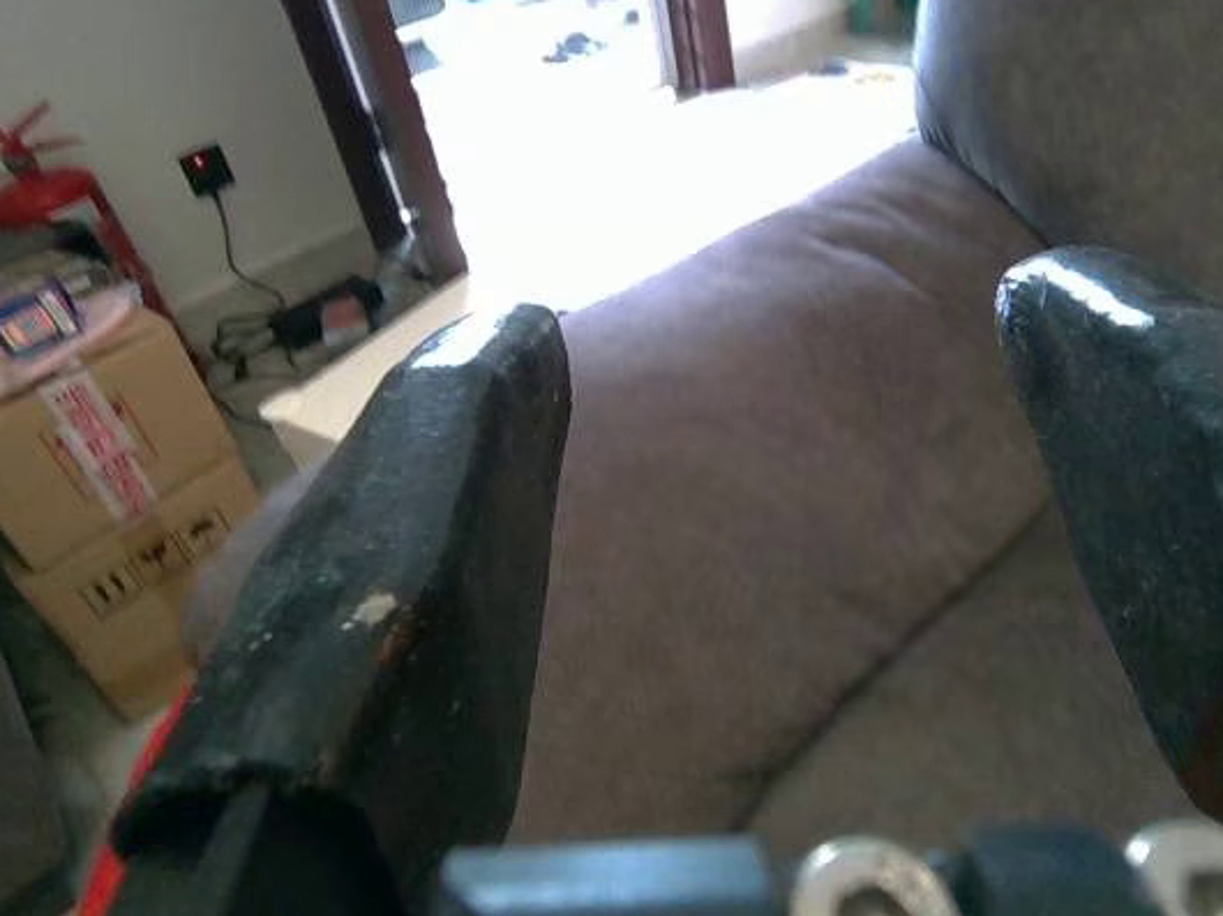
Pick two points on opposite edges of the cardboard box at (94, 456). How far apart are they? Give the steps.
True size ≈ 16.6 cm
Endpoints: (53, 382), (130, 519)
Size in pixels = √((130 − 53)² + (519 − 382)²) = 157 px
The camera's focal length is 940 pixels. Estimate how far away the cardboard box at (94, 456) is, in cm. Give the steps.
Depth = focal length × true size / size in pixels = 940 × 16.6 / 157 = 99.4 cm
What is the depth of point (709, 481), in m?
0.449
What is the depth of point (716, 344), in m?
0.513
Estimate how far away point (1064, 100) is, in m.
0.588
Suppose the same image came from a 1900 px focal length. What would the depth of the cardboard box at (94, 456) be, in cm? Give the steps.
Depth = focal length × true size / size in pixels = 1900 × 16.6 / 157 = 200.9 cm
